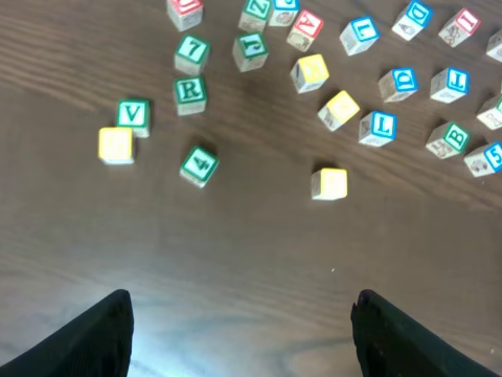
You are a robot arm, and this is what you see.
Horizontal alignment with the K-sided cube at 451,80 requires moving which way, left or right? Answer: Right
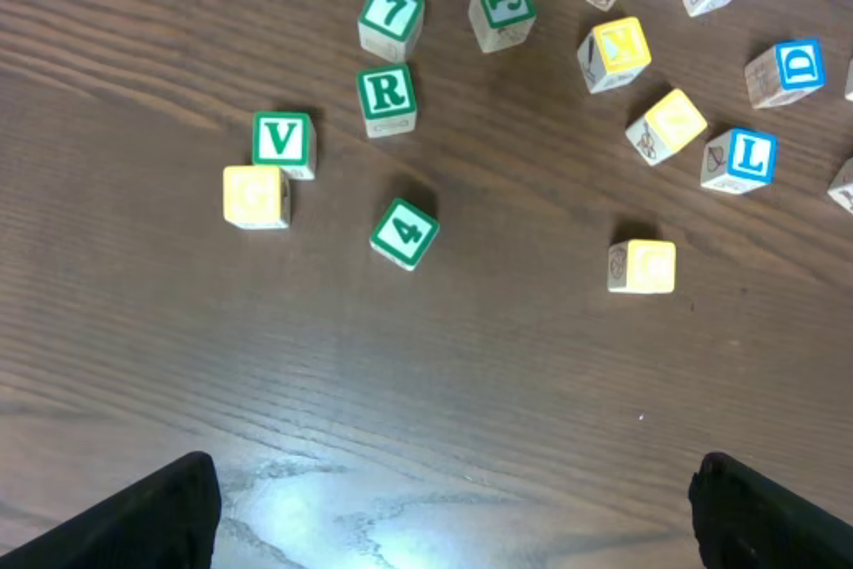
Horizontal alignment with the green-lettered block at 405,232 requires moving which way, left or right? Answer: Left
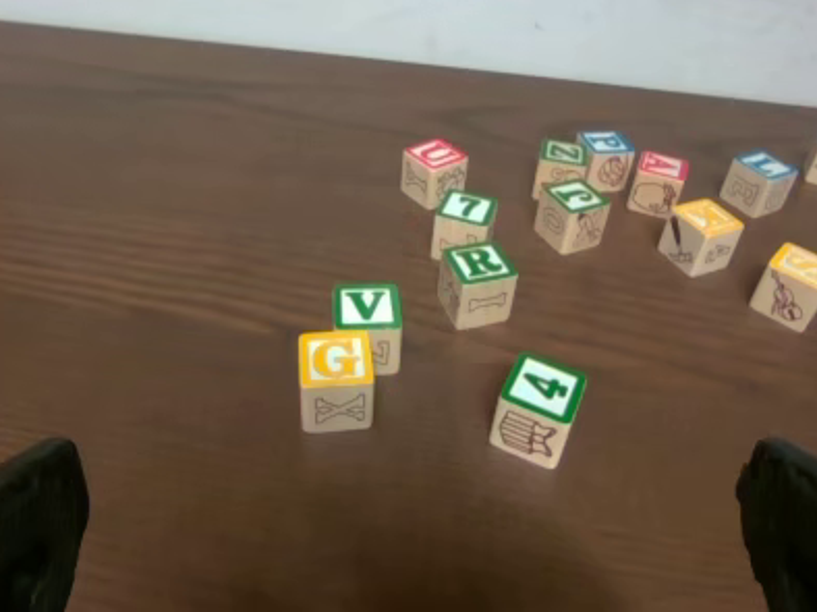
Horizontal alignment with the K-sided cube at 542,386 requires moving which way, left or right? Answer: Right
